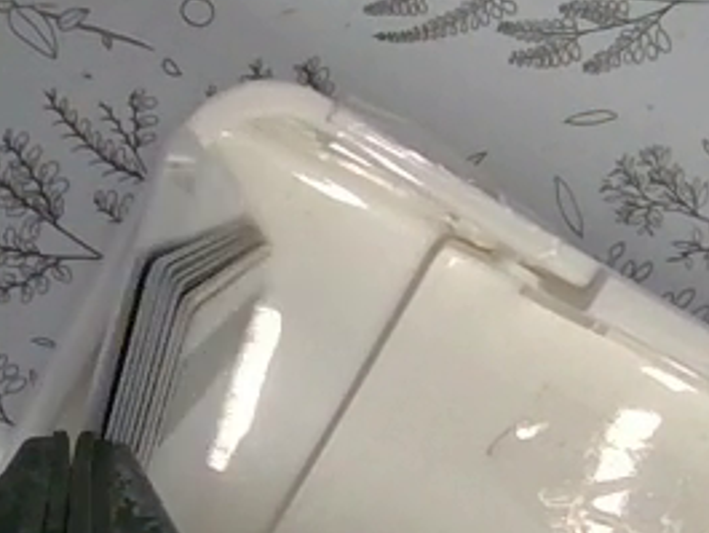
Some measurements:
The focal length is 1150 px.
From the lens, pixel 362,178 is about 24 cm away.
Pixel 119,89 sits 22 cm from the camera.
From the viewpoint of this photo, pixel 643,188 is 26 cm away.
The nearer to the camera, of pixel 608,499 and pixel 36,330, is pixel 36,330.
